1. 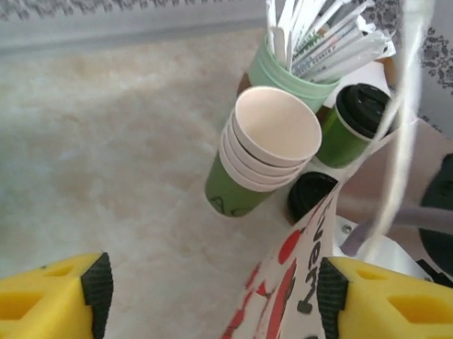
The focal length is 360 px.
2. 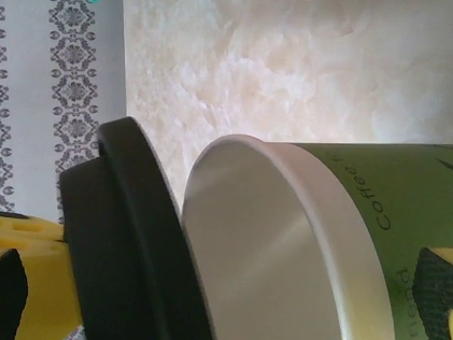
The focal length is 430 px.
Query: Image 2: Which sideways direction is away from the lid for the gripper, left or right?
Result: right
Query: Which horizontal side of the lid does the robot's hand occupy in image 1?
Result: left
